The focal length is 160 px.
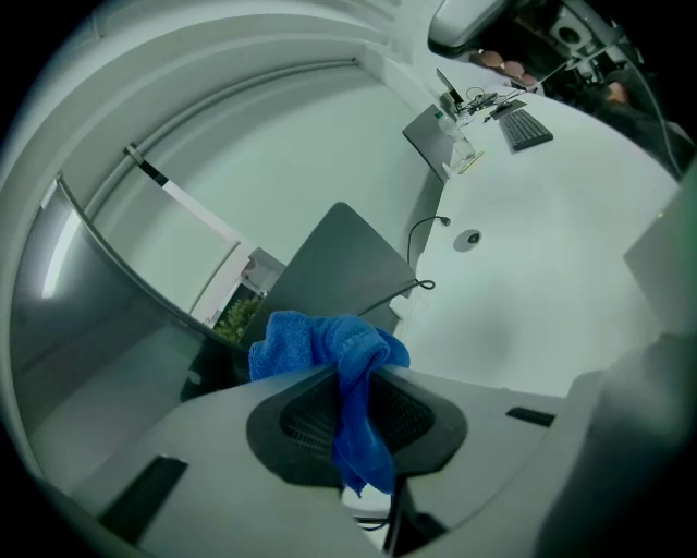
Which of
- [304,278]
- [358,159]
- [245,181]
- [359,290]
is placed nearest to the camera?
[304,278]

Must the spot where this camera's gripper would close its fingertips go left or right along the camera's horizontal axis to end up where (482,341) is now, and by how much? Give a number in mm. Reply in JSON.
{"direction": "right", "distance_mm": 182}

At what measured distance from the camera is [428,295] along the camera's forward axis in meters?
0.32

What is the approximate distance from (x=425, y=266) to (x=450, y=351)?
21.7 cm

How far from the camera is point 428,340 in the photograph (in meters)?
0.26

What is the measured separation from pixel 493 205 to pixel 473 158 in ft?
1.19

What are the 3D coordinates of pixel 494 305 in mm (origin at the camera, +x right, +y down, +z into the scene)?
(223, 40, 206)

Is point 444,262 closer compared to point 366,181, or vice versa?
point 444,262

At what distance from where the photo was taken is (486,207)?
1.049 feet

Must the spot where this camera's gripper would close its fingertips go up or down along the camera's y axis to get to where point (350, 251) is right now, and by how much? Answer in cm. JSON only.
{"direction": "up", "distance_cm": 10.3}

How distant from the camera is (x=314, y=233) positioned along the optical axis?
25.2 centimetres

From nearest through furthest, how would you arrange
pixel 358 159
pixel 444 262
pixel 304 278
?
1. pixel 304 278
2. pixel 444 262
3. pixel 358 159

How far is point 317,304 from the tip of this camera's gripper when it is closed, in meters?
0.15

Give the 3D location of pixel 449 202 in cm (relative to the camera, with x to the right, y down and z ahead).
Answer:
(31.5, -24.9, 45.3)

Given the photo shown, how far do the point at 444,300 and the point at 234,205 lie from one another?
624mm

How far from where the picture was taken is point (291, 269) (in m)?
0.23

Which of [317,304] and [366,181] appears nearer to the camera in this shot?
[317,304]

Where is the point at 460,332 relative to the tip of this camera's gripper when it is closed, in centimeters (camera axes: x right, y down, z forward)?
(16.6, 3.1, 11.7)

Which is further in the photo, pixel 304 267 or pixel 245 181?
pixel 245 181

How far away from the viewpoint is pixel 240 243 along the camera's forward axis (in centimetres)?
43.7

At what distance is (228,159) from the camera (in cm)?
41.4

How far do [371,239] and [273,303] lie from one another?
20.7 centimetres

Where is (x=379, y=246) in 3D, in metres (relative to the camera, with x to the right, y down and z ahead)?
(0.057, -0.065, 0.318)

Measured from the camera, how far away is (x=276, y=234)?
1.606 ft

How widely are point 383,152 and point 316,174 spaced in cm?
46.4

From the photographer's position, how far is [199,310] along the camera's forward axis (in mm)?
377

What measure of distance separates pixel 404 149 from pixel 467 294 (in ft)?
3.38
